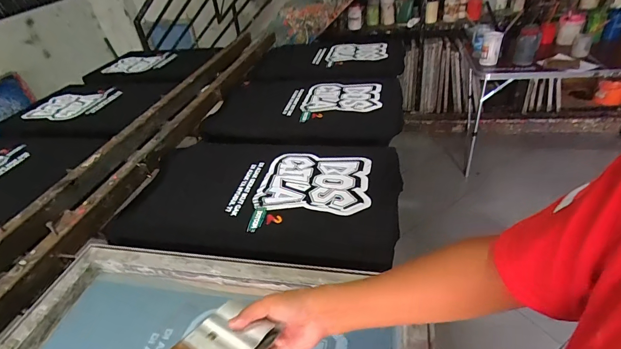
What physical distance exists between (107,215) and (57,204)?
0.132 m

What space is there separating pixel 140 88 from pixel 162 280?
1110 mm

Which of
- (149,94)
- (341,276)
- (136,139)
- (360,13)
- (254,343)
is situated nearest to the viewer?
(254,343)

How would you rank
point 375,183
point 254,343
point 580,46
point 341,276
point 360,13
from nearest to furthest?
point 254,343 → point 341,276 → point 375,183 → point 580,46 → point 360,13

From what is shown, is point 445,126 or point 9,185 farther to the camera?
point 445,126

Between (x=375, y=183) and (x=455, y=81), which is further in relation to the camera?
(x=455, y=81)

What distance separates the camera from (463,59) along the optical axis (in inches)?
87.62

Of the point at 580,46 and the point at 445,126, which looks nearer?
the point at 580,46

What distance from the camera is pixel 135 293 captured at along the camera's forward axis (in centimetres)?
64.9

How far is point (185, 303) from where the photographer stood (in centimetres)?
63.4

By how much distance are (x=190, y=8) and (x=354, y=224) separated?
8.015 feet

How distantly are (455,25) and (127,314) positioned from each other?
232.9 centimetres

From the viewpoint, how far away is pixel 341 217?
76.0 cm

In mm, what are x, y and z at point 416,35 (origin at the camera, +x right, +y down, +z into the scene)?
(685, -894, 2280)

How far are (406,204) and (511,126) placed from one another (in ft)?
3.365

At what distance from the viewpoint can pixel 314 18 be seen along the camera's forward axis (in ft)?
7.029

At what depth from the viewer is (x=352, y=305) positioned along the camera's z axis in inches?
17.01

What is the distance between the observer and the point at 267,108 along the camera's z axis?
1.159 meters

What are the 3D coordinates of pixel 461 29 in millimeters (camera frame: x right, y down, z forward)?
(961, -920, 2246)

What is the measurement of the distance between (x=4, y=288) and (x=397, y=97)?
1179 millimetres

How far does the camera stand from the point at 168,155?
101.0 cm

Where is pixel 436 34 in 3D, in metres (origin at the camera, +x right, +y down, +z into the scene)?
(0.820, -0.908, 2.301)

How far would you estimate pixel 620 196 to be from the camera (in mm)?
241
